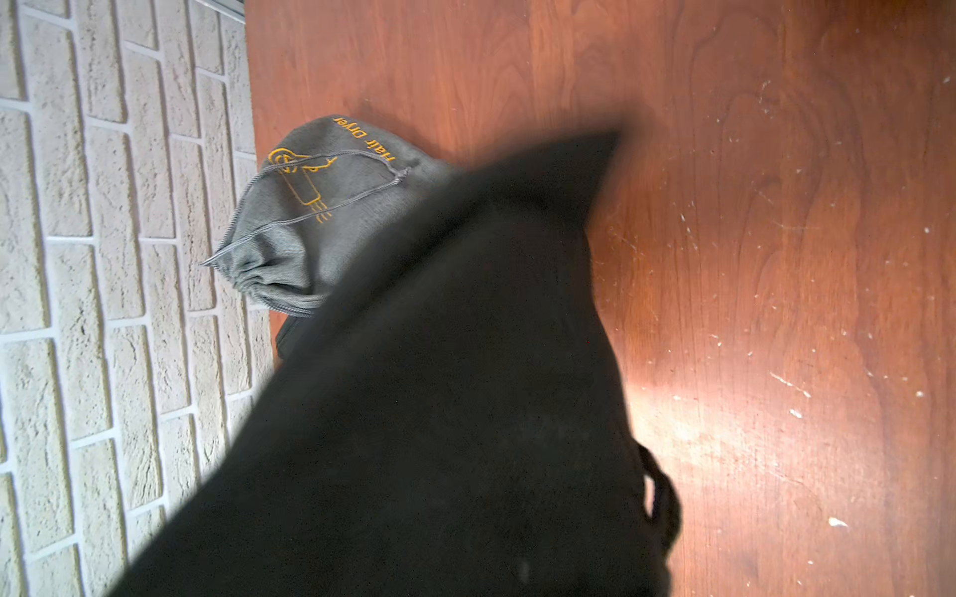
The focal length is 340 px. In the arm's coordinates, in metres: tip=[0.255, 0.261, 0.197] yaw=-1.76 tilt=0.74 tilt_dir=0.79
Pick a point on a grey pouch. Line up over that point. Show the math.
Grey pouch: pixel (320, 218)
Spot straight below the gripper: (618, 352)
Gap right in the image ≈ -0.236 m
Gap up in the image ≈ 0.096 m
Image right, in the arm's axes = (cos(yaw), sin(yaw)) = (cos(-1.76), sin(-1.76)) = (-0.188, -0.982)
Image up, in the arm's axes = (-sin(yaw), cos(yaw)) = (0.982, -0.188)
Move = gap right × image right + gap up × image up = -0.236 × (-0.188, -0.982) + 0.096 × (0.982, -0.188) = (0.139, 0.214) m
Target = tip + move = (0.255, 0.261) + (0.139, 0.214) = (0.394, 0.475) m
Distance to move = √(0.139² + 0.214²) = 0.255 m
Lined up to begin with (within 0.02 m)? 0.255 ≥ 0.02, so no
